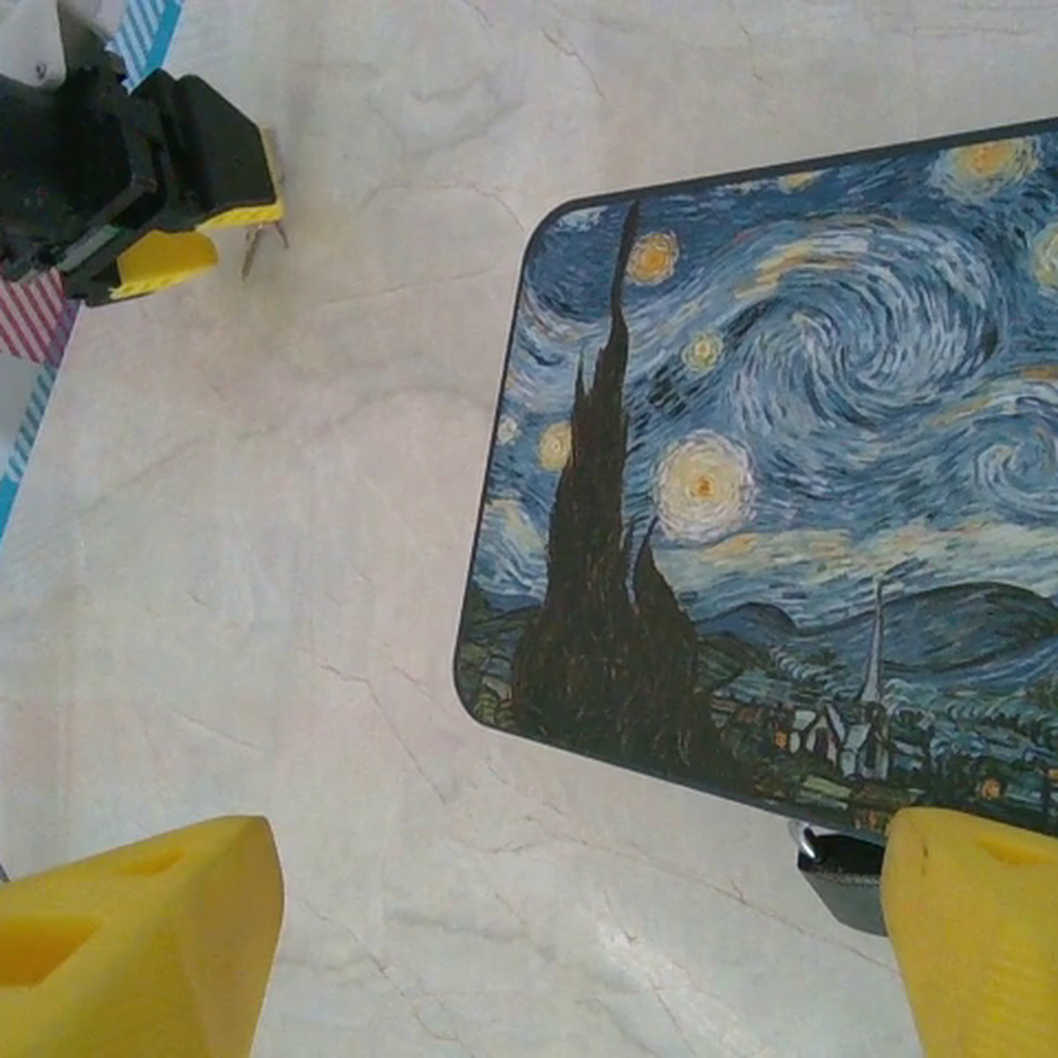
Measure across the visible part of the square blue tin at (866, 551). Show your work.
Actual span ≈ 17.2 cm
Opposite edges: (866, 153), (866, 929)
Apparent span = 929 − 153 = 776 px
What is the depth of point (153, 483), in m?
0.459
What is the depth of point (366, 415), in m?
0.362
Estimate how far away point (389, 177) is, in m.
0.379
